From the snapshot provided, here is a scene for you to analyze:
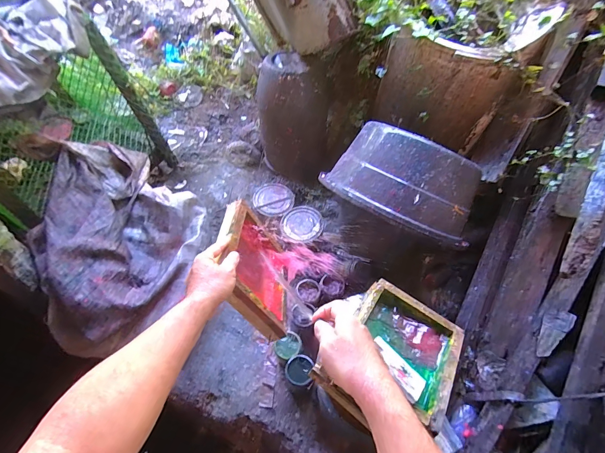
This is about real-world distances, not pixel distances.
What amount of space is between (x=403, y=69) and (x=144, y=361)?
1.229 metres

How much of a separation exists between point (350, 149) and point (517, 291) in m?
0.756

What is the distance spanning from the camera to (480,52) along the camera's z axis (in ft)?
3.308

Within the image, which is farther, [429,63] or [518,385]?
[429,63]

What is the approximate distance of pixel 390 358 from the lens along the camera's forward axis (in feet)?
2.187

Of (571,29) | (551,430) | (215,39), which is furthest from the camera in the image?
(215,39)

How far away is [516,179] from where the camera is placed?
1322 millimetres

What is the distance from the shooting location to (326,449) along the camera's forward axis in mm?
1038

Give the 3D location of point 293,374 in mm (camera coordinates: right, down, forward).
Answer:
(-29, 474, 1033)

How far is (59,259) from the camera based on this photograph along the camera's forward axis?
3.056 ft

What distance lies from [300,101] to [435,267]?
94.9 centimetres

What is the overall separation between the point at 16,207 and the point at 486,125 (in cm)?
175.6

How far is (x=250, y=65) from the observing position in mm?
2052

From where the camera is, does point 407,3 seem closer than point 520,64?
No

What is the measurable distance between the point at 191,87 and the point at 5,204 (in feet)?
4.355

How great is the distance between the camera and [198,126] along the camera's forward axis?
194.7 centimetres

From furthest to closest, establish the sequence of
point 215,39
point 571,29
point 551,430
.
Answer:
point 215,39 → point 571,29 → point 551,430

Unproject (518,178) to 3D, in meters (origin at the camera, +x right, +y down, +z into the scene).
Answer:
(0.885, -0.196, 1.319)

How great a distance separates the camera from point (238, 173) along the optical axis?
5.637 ft

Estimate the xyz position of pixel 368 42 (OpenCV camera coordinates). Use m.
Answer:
(0.289, -0.806, 1.413)

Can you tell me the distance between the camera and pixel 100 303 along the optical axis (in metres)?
0.945

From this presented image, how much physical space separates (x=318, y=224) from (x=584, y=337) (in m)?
0.934

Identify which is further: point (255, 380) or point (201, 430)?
point (201, 430)
